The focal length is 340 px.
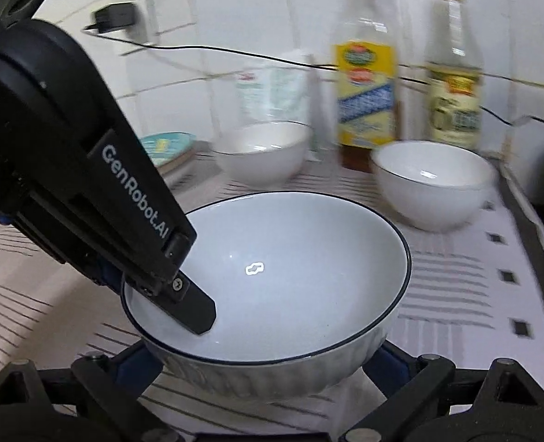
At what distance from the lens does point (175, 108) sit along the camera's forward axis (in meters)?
0.55

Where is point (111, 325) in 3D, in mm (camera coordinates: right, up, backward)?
(-126, -80, -235)

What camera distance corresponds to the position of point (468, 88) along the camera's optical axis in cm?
31.8

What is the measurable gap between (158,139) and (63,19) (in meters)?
0.36

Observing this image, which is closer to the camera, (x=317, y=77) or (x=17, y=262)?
(x=17, y=262)

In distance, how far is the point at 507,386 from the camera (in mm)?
68

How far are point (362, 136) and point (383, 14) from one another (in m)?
0.16

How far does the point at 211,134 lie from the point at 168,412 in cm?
46.5

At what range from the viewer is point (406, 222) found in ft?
1.03

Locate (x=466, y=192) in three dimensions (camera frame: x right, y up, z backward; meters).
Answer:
(0.158, 0.027, -0.245)

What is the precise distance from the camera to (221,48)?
1.537ft

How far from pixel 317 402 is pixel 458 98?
34.6cm

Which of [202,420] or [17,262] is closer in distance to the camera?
[202,420]

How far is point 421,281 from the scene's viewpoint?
0.24m

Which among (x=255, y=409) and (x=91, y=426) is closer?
(x=91, y=426)

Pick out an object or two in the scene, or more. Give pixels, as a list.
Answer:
- blue-rimmed bowl (267, 282)

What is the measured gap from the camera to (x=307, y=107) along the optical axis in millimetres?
448

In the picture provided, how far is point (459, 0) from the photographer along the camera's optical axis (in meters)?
0.28
